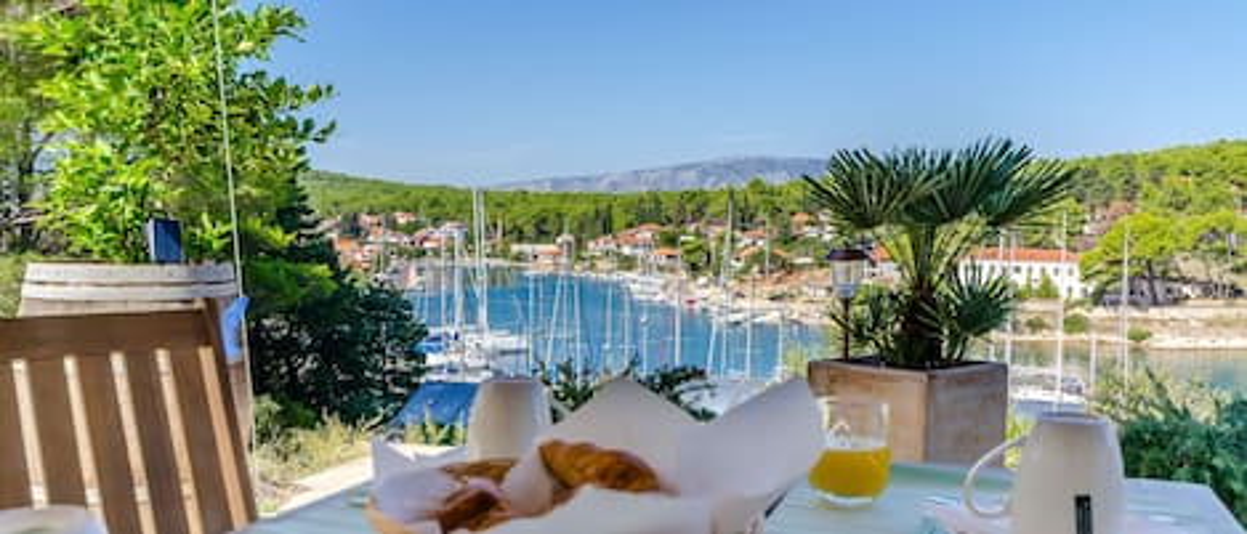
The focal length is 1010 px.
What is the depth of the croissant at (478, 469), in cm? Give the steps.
Edge pixels: (441, 468), (512, 467)
Real size ~ 5.1 cm
Apparent size = sqrt((512 - 441)**2 + (468 - 467)**2) = 71 px
Distance = focal length * real size / apparent size = 1010 * 5.1 / 71 = 72.5 cm
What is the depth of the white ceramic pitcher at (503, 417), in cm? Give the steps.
Edge pixels: (468, 418), (551, 418)
Real size ~ 8.3 cm
Apparent size = 551 - 468 = 83 px
Distance = focal length * real size / apparent size = 1010 * 8.3 / 83 = 101.0 cm
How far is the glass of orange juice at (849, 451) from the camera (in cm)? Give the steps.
Edge pixels: (849, 397), (849, 506)
Real size ~ 12.6 cm
Apparent size = 506 - 397 = 109 px
Distance = focal length * real size / apparent size = 1010 * 12.6 / 109 = 116.8 cm
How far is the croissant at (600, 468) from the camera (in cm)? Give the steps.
Edge pixels: (542, 463), (657, 474)
Real size ~ 7.4 cm
Apparent size = sqrt((657 - 542)**2 + (474 - 463)**2) = 116 px
Distance = focal length * real size / apparent size = 1010 * 7.4 / 116 = 64.4 cm
